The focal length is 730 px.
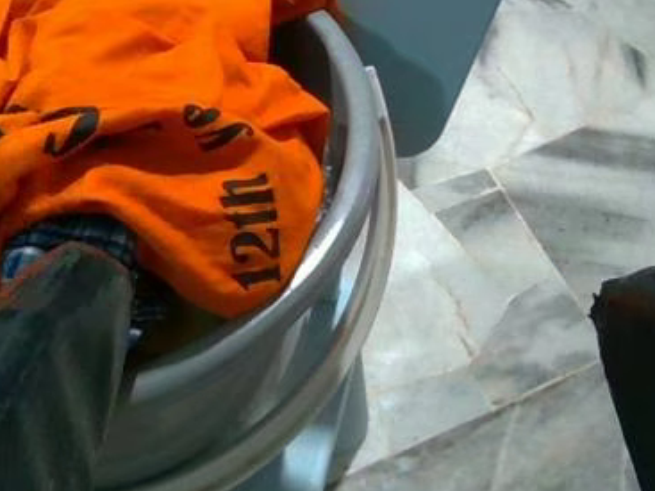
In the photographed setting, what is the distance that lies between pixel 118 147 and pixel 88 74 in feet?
0.15

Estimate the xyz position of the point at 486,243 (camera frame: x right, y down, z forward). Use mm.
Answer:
(230, -1, 1054)

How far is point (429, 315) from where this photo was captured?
97.6 cm

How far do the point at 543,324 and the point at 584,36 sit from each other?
649 millimetres

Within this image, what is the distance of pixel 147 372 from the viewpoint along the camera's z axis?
0.840 ft

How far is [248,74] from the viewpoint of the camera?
32.0cm

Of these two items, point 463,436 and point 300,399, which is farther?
point 463,436

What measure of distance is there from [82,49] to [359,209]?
13.2 centimetres

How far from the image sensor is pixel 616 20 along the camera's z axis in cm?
139.4

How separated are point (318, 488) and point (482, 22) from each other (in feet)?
1.19

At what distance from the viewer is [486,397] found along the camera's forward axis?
909 millimetres

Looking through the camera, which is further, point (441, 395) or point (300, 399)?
point (441, 395)

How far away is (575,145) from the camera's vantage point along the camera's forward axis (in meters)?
1.19

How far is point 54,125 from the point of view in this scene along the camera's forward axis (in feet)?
0.78

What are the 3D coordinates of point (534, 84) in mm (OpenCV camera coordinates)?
(358, -277, 1269)

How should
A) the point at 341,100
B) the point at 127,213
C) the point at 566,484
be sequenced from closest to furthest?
the point at 127,213 → the point at 341,100 → the point at 566,484

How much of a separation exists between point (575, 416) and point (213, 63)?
0.75 metres

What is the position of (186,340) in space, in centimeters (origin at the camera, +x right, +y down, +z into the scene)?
(-5.4, 3.7, 27.5)

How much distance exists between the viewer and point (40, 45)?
0.943 ft

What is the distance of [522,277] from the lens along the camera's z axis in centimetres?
102.2

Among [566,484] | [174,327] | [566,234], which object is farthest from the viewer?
[566,234]

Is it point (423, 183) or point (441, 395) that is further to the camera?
point (423, 183)

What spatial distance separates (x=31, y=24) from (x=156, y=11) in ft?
0.17
